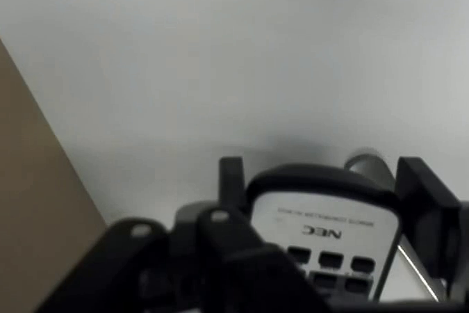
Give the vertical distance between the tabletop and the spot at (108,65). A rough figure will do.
0 centimetres

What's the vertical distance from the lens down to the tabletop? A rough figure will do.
22 centimetres

